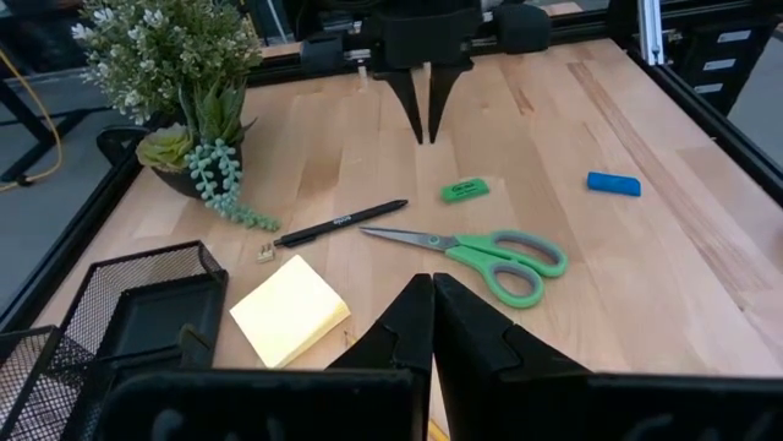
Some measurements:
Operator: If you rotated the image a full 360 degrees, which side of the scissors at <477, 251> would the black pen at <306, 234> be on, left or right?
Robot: left
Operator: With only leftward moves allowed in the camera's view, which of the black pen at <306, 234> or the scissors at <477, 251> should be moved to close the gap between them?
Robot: the scissors
